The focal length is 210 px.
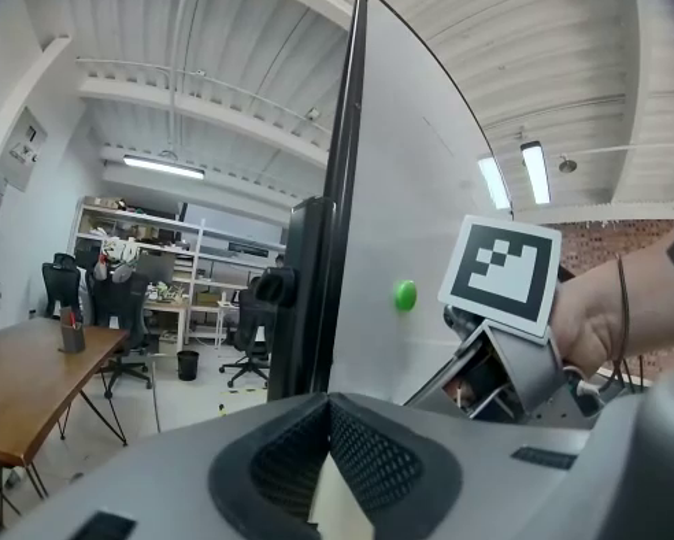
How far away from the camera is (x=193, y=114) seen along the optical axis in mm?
1846

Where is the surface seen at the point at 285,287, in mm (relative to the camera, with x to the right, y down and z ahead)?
(-39, 13, 152)

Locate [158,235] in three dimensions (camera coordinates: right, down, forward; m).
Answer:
(-3.567, -0.770, 3.348)

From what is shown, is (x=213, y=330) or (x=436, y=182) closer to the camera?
(x=436, y=182)

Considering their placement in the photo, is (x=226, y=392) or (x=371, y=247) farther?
(x=226, y=392)

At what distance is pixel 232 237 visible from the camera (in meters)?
4.098

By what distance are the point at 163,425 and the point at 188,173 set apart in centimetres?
341.1

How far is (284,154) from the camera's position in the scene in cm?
314.4

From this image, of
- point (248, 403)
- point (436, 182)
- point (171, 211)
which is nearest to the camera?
point (436, 182)

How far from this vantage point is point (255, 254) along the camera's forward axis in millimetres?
4926

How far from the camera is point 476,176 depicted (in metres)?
0.530

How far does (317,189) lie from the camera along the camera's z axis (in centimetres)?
432.8

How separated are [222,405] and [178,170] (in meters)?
3.388

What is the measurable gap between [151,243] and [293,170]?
2978mm

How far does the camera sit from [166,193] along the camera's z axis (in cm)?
348.2

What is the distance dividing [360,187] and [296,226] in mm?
88

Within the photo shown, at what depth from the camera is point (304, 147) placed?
107.49 inches

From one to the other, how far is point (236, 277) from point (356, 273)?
513.7cm

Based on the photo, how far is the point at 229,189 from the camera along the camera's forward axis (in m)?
4.015

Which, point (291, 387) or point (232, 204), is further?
point (232, 204)

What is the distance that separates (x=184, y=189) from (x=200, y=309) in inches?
100.35

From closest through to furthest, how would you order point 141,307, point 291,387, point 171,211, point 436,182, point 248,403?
1. point 291,387
2. point 436,182
3. point 141,307
4. point 248,403
5. point 171,211

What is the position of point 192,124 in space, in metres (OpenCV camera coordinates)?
(-2.023, -2.138, 2.269)
